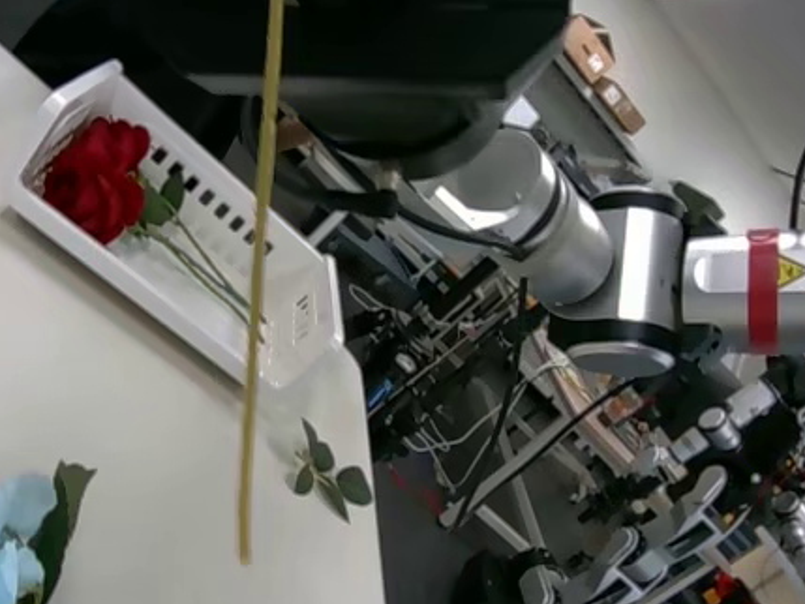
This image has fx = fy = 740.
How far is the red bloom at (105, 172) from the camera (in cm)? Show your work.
True span ≈ 9.3 cm
Endpoints: (70, 145), (143, 203)
Apparent span = √((143 - 70)² + (203 - 145)²) = 93 px
Depth = focal length × true span / apparent span = 740 × 9.3 / 93 = 74.0 cm
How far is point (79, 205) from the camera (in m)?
0.70
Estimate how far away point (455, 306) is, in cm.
131.0
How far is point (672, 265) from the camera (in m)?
0.51
